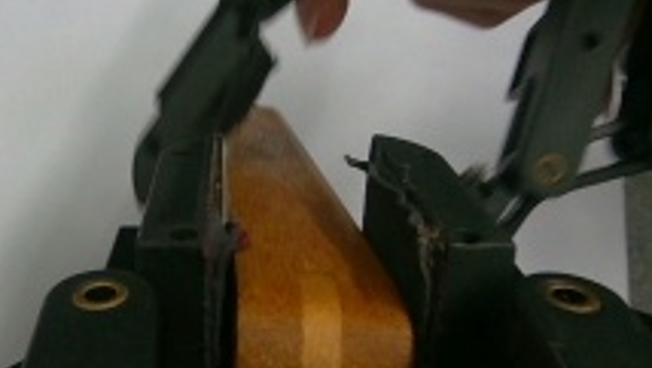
**Question:** Which would the camera see as farther away: the spot at pixel (519,150) or the spot at pixel (111,281)?
**Answer:** the spot at pixel (519,150)

**Question:** How much distance separates the camera from the spot at pixel (425,241)?
**Answer:** around 8.1 cm

**Question:** how far away is the spot at pixel (77,111) from the camera in this shot
**Answer:** around 31.5 cm

**Question:** Which of the spot at pixel (16,53) or the spot at pixel (297,284) is the shorter distance from the camera?
**Answer:** the spot at pixel (297,284)

**Question:** Using depth, how far is the spot at pixel (111,281) from the spot at pixel (425,241)?
**Answer:** around 3.7 cm

